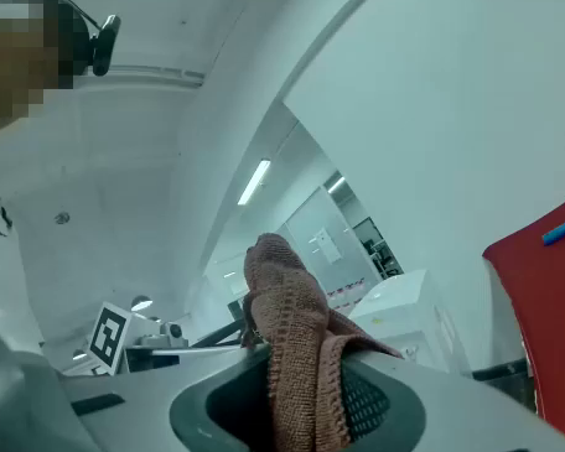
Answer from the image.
- Between the brown knitted cloth at <296, 356> and the spot at pixel <367, 182>, what's the distance? Tell me briefly.
- Straight line: 985 mm.
- Between the spot at pixel <364, 286> and the spot at pixel <138, 261>, what's the distance? Tell me briefly.
- Straight line: 5155 mm.
- Between the spot at pixel <254, 254> and the spot at pixel <219, 129>, what's the distance? Tell me briefly.
- Straight line: 1979 mm.
- Between the spot at pixel <441, 109> and the spot at pixel <353, 94>, what's the distance? Tell me briefly.
- Straight line: 448 mm.
- At what distance from the camera does the spot at pixel <254, 254> appear? Tell me briefly.
- 114 mm or so.
